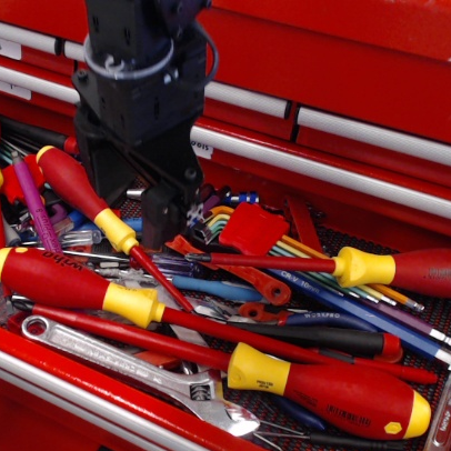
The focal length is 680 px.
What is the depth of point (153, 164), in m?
0.316
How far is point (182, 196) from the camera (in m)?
0.322
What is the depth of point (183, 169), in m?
0.312
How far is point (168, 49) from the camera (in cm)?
29.2
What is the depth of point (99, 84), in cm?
31.5
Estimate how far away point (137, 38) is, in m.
0.275
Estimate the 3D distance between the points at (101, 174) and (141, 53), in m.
0.115
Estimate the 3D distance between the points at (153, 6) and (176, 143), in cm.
6.9
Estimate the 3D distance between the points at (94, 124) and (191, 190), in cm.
7.6
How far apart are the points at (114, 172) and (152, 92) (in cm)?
9.5
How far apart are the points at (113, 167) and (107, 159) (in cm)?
0.9
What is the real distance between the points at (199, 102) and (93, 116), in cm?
6.1
